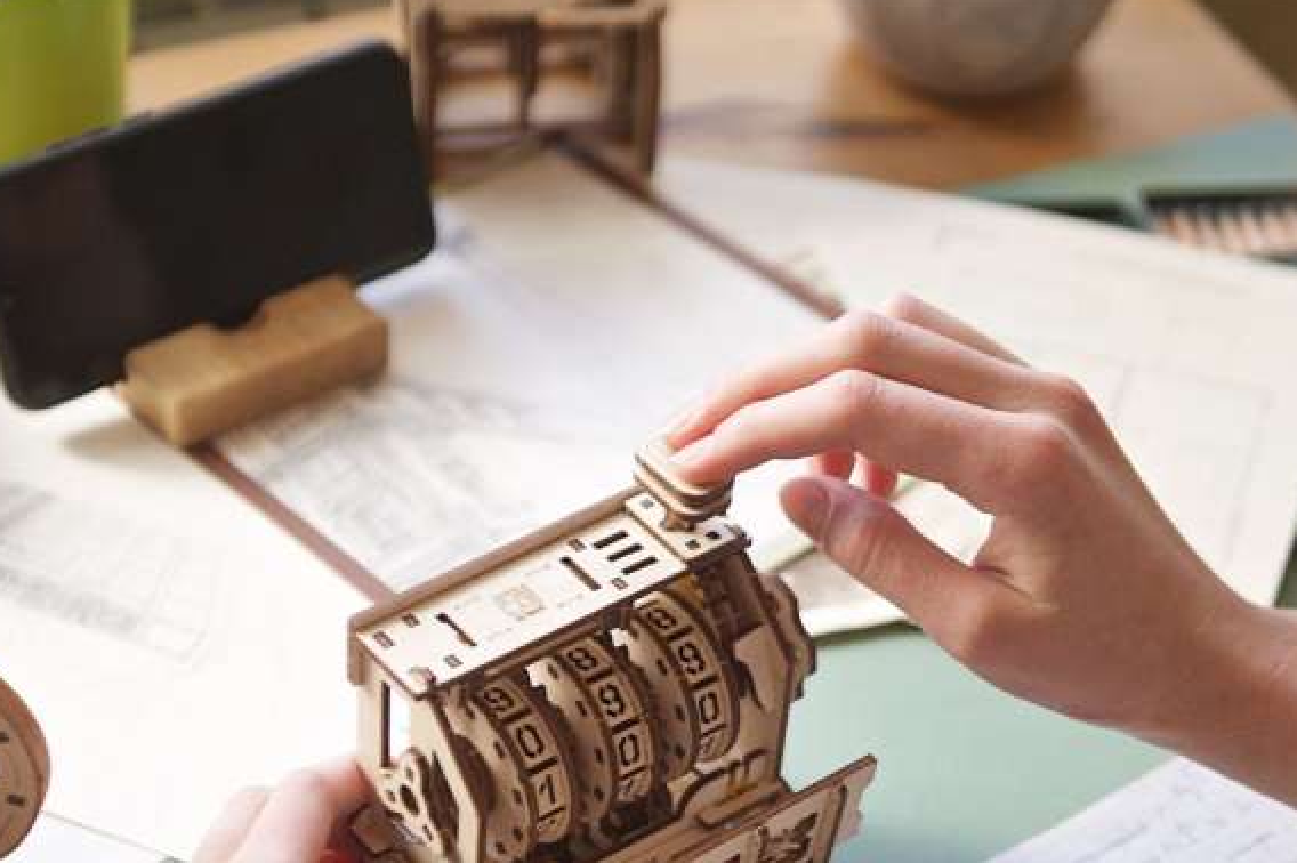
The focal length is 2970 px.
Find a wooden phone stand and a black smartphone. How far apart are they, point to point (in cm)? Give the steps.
Wooden phone stand: pixel (254, 361), depth ≈ 92.1 cm
Black smartphone: pixel (195, 218), depth ≈ 90.8 cm
Difference across the image ≈ 4.6 cm
Depth difference = 92.1 − 90.8 = 1.3 cm
Total distance = √(difference across the image² + depth difference²) = √(4.6² + 1.3²) = 4.8 cm
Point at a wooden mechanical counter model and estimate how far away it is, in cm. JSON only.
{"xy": [587, 747], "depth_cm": 74.9}
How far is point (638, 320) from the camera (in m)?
0.984
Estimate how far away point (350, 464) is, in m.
0.918
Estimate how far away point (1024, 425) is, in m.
0.746
